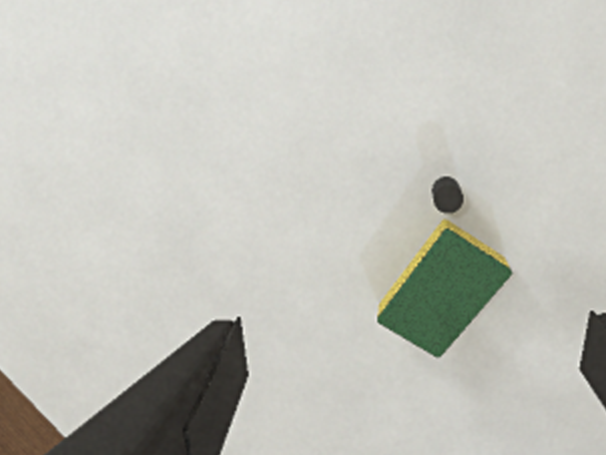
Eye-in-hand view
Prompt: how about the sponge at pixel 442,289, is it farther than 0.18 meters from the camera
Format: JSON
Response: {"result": true}

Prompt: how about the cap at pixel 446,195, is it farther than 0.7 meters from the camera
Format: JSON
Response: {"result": false}

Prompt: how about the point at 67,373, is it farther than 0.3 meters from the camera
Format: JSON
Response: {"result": true}

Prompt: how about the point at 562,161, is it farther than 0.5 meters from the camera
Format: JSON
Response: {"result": false}

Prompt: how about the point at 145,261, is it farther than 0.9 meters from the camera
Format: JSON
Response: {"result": false}

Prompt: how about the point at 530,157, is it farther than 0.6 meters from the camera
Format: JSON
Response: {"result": false}

